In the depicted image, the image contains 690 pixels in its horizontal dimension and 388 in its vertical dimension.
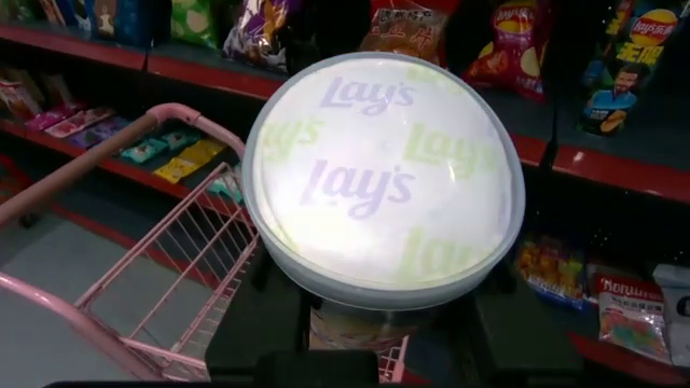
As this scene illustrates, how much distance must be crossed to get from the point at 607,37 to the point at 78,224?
1.918m

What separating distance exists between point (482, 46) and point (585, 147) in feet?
1.112

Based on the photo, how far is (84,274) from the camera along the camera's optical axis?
1.411 meters

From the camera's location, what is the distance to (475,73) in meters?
0.681

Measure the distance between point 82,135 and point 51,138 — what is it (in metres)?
0.118

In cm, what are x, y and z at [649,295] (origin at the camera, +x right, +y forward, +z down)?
(66.1, 76.8, 21.1)

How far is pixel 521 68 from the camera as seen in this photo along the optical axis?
2.119 ft

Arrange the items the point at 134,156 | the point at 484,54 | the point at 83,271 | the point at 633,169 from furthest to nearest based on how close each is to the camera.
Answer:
the point at 83,271 > the point at 134,156 > the point at 484,54 > the point at 633,169

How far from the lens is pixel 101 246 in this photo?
151.1 cm

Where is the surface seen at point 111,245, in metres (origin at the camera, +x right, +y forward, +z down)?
(-1.035, 1.513, 0.198)

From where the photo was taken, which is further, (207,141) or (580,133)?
(207,141)

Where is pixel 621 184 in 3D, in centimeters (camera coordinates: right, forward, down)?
(41.0, 52.4, -2.3)

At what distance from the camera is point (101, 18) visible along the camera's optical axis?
32.90 inches

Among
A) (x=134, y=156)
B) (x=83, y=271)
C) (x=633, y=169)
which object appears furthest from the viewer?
(x=83, y=271)

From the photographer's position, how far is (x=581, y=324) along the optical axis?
75.2 centimetres

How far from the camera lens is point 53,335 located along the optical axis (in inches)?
48.00

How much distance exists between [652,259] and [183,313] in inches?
56.76

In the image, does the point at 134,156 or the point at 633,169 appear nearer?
the point at 633,169

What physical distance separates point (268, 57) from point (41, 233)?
5.064 ft

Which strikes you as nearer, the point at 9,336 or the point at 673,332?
the point at 673,332

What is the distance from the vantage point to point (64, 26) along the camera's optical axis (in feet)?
3.153

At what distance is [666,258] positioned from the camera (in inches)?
33.14

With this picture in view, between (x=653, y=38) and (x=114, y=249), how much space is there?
1.805 metres
